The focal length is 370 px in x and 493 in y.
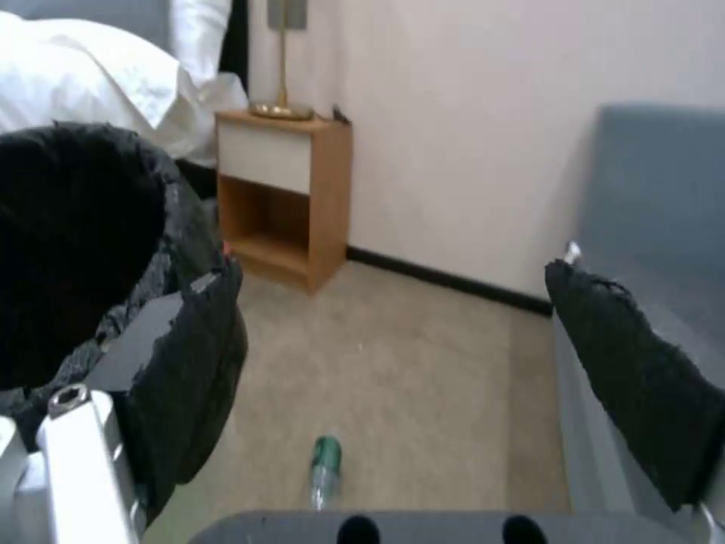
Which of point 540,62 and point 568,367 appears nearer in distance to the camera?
point 568,367

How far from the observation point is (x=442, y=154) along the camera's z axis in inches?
53.56

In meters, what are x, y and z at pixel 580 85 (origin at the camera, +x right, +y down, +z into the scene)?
(0.682, -0.438, 1.151)

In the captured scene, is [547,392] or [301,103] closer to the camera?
[547,392]

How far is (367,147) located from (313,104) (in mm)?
266

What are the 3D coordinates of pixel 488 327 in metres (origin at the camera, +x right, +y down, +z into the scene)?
(0.426, 0.140, 1.254)

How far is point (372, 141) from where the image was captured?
4.756 ft

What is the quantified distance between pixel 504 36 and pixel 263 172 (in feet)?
2.850

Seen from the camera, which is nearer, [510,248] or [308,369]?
[308,369]

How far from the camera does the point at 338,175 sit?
4.575ft

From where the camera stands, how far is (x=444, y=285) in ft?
4.810

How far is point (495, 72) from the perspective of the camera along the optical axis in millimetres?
1233

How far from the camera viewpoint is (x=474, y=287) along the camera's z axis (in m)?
1.419

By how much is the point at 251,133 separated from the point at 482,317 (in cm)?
93.0

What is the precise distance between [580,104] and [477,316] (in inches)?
23.81

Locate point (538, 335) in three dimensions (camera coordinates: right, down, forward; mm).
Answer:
(592, 160, 1239)

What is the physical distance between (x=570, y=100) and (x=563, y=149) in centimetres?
11.6

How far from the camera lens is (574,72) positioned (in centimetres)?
114.9

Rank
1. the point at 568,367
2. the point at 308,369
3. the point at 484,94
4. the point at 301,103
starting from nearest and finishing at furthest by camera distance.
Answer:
the point at 568,367 < the point at 308,369 < the point at 484,94 < the point at 301,103

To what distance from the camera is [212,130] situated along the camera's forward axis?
1357 mm

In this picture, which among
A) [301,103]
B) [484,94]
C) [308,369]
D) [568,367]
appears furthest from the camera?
[301,103]

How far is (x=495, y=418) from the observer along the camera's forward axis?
3.008 feet

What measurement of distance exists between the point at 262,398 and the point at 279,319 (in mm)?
301
